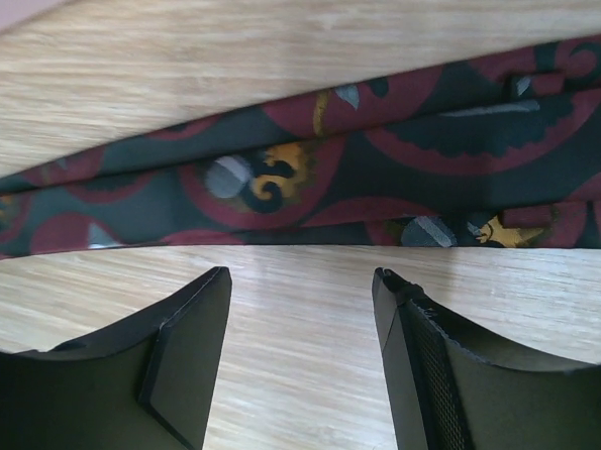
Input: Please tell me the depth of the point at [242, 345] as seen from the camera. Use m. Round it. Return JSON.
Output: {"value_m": 0.19}
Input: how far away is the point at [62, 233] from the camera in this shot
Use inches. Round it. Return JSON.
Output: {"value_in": 8}
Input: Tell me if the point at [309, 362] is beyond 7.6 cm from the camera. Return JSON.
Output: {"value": true}
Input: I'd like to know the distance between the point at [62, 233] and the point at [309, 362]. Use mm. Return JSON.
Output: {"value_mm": 142}
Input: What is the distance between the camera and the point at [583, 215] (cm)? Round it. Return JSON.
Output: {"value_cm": 13}
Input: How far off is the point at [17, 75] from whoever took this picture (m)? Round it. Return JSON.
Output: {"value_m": 0.19}
